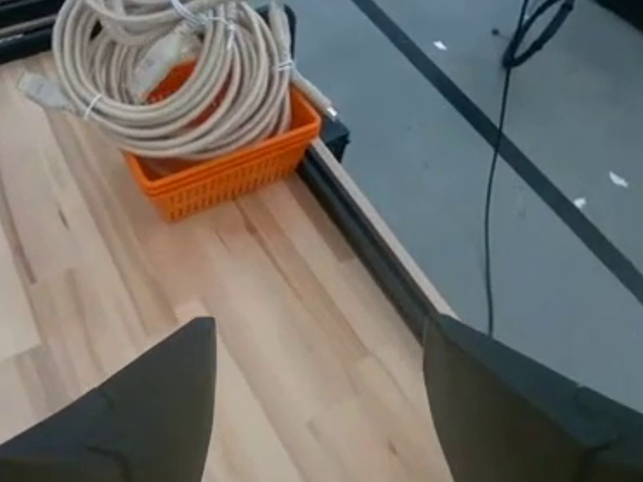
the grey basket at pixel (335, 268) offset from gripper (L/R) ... not in frame
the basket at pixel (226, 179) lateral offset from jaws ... 5.0 cm left
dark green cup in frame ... no
